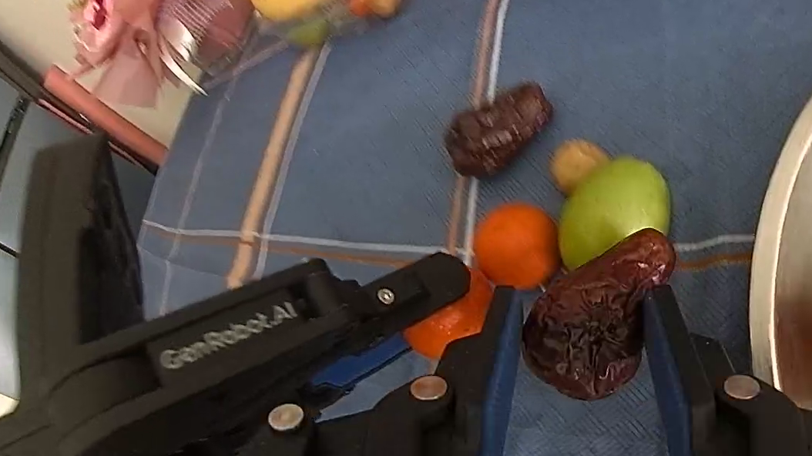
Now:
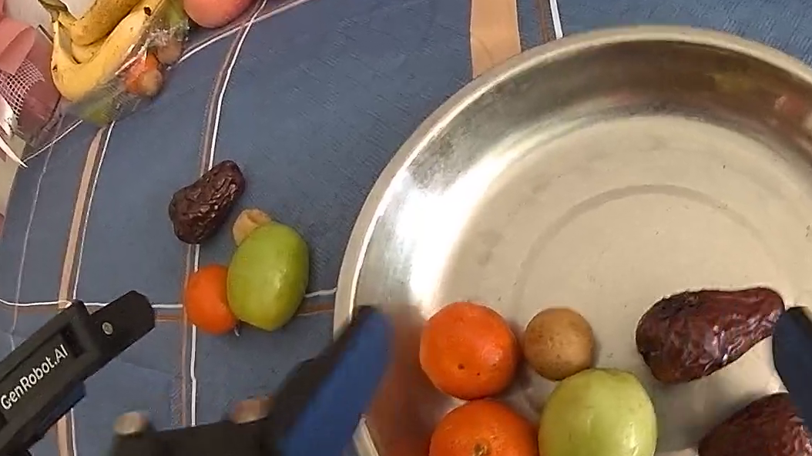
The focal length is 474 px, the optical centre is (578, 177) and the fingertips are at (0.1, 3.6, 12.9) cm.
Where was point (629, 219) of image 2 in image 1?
out of view
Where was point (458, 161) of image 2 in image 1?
out of view
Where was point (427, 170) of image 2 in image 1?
out of view
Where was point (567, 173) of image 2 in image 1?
out of view
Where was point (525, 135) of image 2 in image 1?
out of view
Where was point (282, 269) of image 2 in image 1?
[653, 214]
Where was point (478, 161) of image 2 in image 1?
out of view
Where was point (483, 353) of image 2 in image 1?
out of view
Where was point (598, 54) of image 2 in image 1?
out of view
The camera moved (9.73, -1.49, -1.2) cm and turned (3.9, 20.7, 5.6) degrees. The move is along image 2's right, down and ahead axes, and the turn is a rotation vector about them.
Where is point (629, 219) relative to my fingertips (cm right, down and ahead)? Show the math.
Match in image 1: out of view, so can't triangulate
Estimated depth ≈ 19.5 cm
Right of the camera = (x - centre x) * depth / focal length = (629 - 578) * 19.5 / 474 = 2.1 cm
Down from the camera = (y - centre y) * depth / focal length = (219 - 177) * 19.5 / 474 = 1.7 cm
Offset = (right, down, depth) - fingertips = (2.1, 1.7, 19.5) - (0.1, 3.6, 12.9) = (2.0, -1.9, 6.6) cm
If I closed now, would that point be between the fingertips? no
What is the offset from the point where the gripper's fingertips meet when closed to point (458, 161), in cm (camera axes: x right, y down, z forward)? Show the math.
Match in image 1: out of view, so can't triangulate
Estimated depth ≈ 19.7 cm
Right of the camera = (x - centre x) * depth / focal length = (458 - 578) * 19.7 / 474 = -5.0 cm
Down from the camera = (y - centre y) * depth / focal length = (161 - 177) * 19.7 / 474 = -0.7 cm
Offset = (right, down, depth) - fingertips = (-5.0, -0.7, 19.7) - (0.1, 3.6, 12.9) = (-5.1, -4.3, 6.8) cm
If I closed now, would that point be between the fingertips? no
